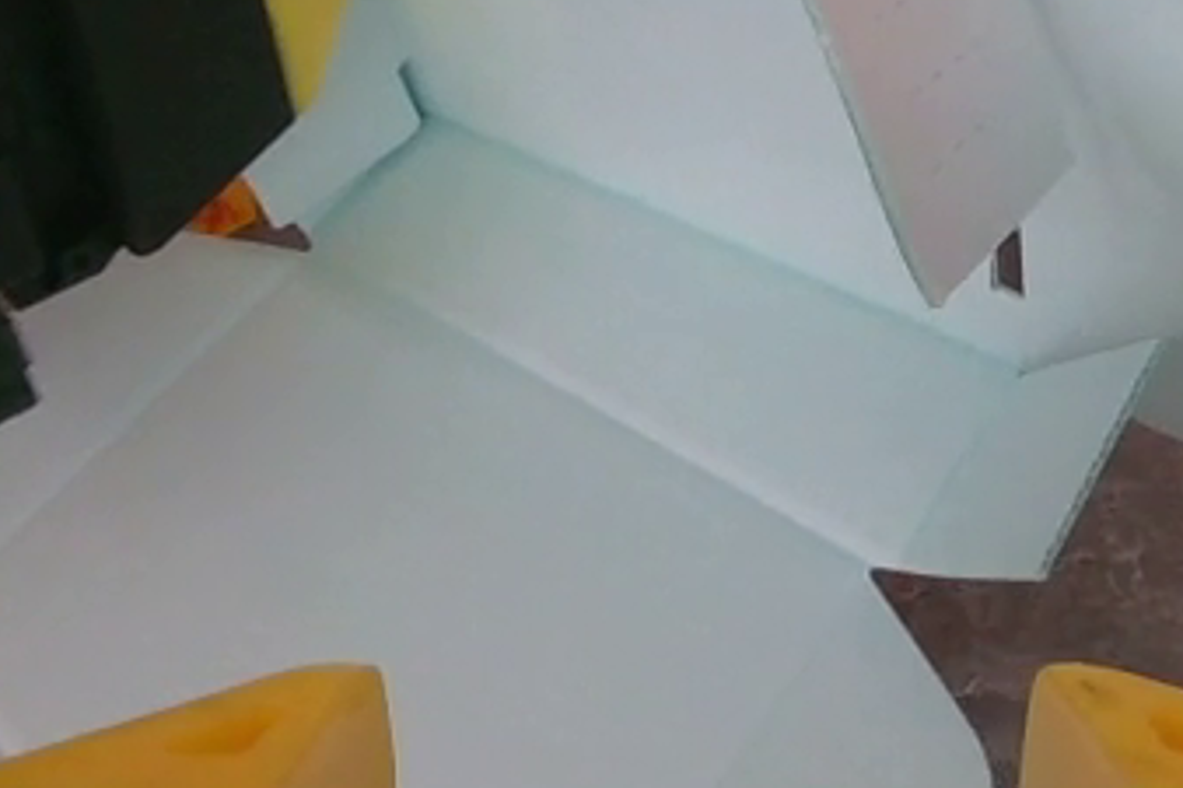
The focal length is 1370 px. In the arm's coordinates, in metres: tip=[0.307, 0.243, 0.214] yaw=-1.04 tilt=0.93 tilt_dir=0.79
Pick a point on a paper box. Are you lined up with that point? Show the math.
Paper box: pixel (803, 145)
Spot straight below the gripper: (975, 783)
Gap right in the picture ≈ -0.017 m
Gap up in the picture ≈ 0.097 m
Picture right, in the arm's axes = (cos(yaw), sin(yaw)) = (cos(-1.04), sin(-1.04)) = (0.506, -0.862)
Picture up, in the arm's axes = (-sin(yaw), cos(yaw)) = (0.862, 0.506)
Move = gap right · picture right + gap up · picture up = -0.017 · (0.506, -0.862) + 0.097 · (0.862, 0.506) = (0.075, 0.064) m
Target = tip + move = (0.307, 0.243) + (0.075, 0.064) = (0.382, 0.307) m
Length of the move = √(0.075² + 0.064²) = 0.099 m
Lined up (within 0.02 m)? 0.099 ≥ 0.02, so no
